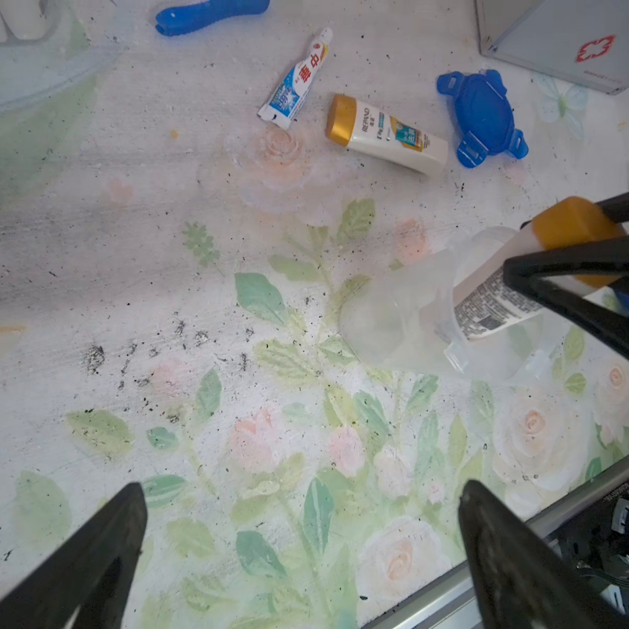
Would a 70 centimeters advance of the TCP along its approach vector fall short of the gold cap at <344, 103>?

no

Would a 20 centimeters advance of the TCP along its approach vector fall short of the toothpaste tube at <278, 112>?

yes

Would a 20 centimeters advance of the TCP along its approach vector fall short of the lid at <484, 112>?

yes

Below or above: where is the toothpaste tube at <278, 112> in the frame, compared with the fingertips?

The toothpaste tube at <278, 112> appears above the fingertips in the frame.

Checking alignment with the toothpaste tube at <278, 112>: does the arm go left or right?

It's left for the toothpaste tube at <278, 112>.

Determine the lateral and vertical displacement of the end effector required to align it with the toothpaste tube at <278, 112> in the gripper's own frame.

It's 2 centimeters to the left and 9 centimeters up.

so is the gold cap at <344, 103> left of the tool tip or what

no

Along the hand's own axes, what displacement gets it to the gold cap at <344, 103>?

Measured from the fingertips in the gripper frame, the gold cap at <344, 103> lies 3 centimeters to the right, 10 centimeters up and 29 centimeters forward.

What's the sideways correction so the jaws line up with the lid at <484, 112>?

My estimate is 20 centimeters to the right.

